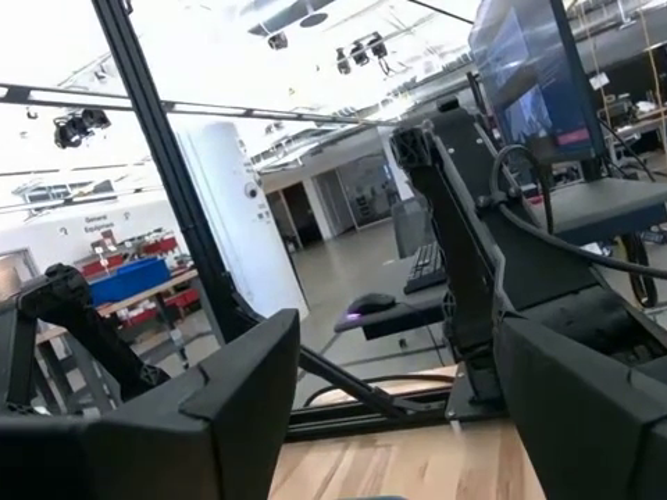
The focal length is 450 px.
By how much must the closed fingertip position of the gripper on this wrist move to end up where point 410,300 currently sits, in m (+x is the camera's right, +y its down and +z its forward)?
(0.163, 0.099, 0.927)

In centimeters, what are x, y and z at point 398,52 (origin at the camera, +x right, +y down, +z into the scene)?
(77.0, -234.4, 529.7)

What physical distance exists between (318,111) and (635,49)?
3.684 m

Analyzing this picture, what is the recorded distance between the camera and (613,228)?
0.898m

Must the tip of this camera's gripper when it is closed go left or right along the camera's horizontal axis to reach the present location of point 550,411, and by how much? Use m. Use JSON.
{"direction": "right", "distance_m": 0.023}

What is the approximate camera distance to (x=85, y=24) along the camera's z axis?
3.765 m

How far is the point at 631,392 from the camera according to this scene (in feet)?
0.211

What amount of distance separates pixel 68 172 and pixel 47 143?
381mm

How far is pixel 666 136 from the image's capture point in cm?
490.6

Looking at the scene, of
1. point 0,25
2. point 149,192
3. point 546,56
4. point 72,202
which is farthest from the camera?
point 149,192

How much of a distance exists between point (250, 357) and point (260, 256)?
461.4 cm

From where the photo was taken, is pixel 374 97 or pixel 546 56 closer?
pixel 546 56

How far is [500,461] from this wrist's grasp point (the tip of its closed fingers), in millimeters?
492

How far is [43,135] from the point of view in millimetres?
4700

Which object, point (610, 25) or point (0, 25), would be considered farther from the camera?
point (610, 25)

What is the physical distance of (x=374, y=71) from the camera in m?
5.389

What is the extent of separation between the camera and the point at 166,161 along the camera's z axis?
2.262 ft

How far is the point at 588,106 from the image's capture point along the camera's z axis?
712 millimetres

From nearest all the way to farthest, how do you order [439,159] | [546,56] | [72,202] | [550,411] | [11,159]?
[550,411]
[439,159]
[546,56]
[11,159]
[72,202]

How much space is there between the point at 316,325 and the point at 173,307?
1.616 metres

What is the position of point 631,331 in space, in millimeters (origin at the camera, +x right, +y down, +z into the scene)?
(181, 49, 263)

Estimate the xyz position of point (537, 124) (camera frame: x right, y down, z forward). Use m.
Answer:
(0.450, -0.278, 0.972)

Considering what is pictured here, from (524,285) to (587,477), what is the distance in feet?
0.812

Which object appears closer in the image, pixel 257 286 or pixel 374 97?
pixel 257 286

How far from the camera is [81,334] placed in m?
0.784

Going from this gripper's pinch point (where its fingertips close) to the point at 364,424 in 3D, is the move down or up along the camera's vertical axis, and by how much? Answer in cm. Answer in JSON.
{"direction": "down", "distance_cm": 24.6}

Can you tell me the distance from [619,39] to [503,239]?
236.25 inches
